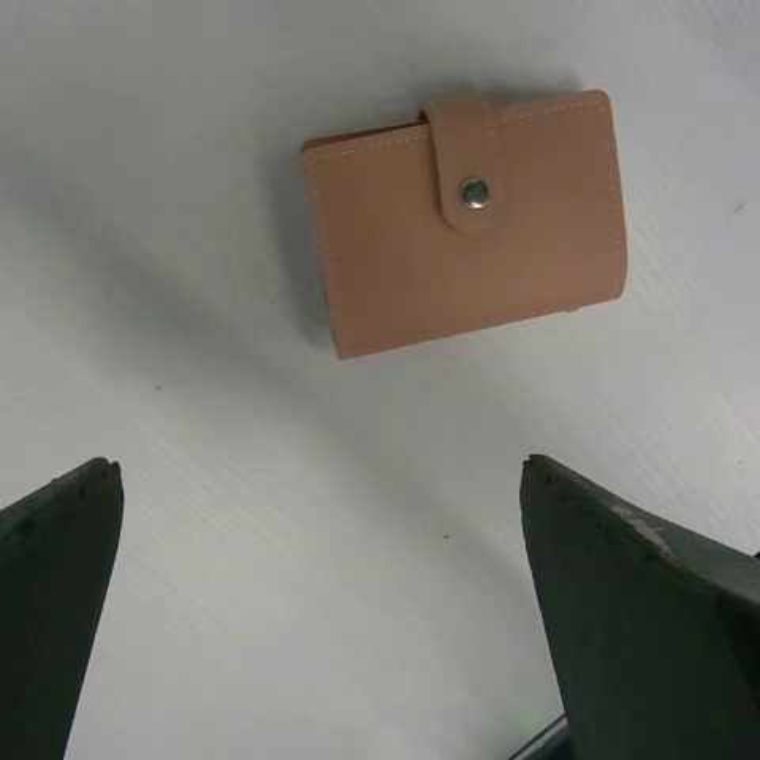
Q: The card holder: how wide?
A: ~10.2 cm.
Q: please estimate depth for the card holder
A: ~21.8 cm.
